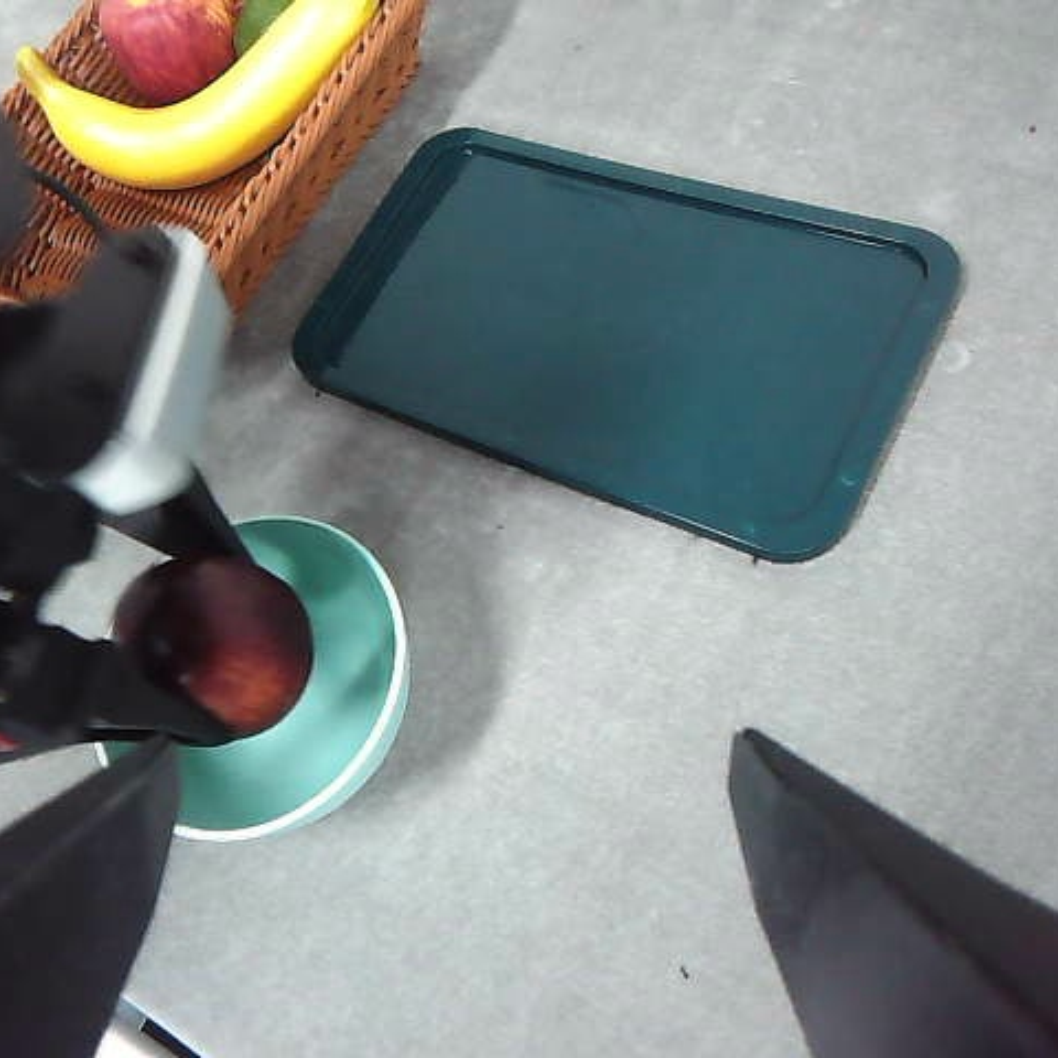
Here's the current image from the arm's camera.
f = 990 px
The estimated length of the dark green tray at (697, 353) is 11 inches.
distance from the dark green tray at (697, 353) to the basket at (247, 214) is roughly 8 inches
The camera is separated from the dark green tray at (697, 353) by 17 inches.
